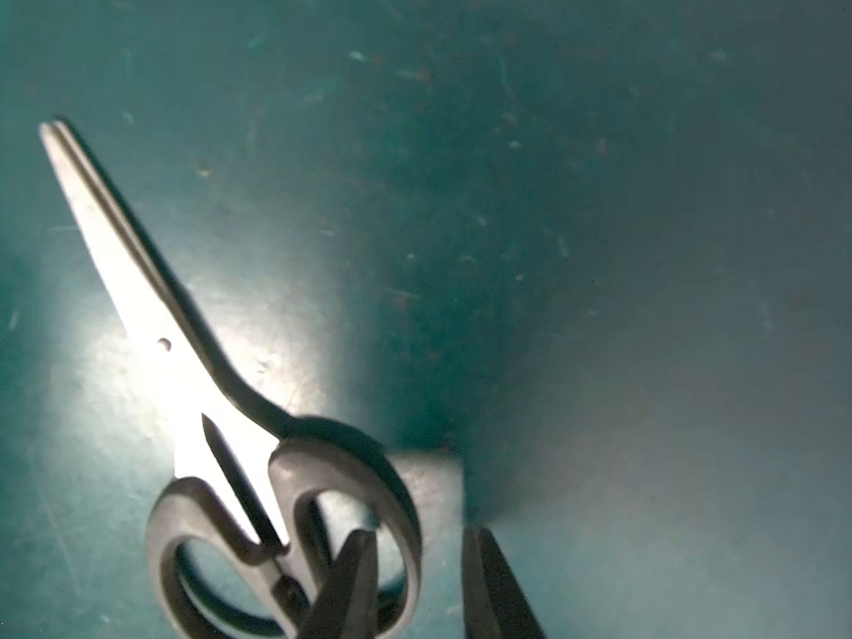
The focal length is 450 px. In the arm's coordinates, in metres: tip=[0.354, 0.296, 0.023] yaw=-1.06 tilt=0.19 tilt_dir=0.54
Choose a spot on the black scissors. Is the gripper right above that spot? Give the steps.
Black scissors: at (243, 466)
Going straight down, the gripper lands at: (397, 545)
Offset right in the picture: about -0.034 m
Offset up in the picture: about 0.017 m
Picture right, in the arm's axes = (cos(yaw), sin(yaw)) = (cos(-1.06), sin(-1.06)) = (0.489, -0.872)
Picture up, in the arm's axes = (-sin(yaw), cos(yaw)) = (0.872, 0.489)
Move = offset right * picture right + offset up * picture up = -0.034 * (0.489, -0.872) + 0.017 * (0.872, 0.489) = (-0.002, 0.038) m
Target = tip + move = (0.354, 0.296) + (-0.002, 0.038) = (0.352, 0.334) m
Length of the move = sqrt((-0.002)^2 + 0.038^2) = 0.038 m
Lined up (within 0.02 m)? 0.038 >= 0.02, so no
